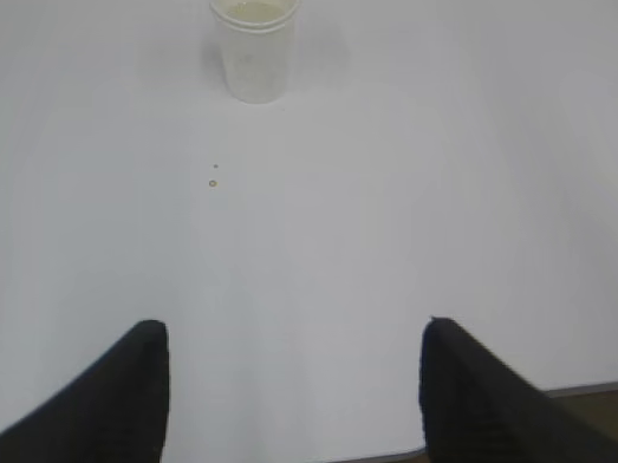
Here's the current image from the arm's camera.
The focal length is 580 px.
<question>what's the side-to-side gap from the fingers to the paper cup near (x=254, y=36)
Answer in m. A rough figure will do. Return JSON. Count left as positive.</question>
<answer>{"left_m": 0.03}</answer>
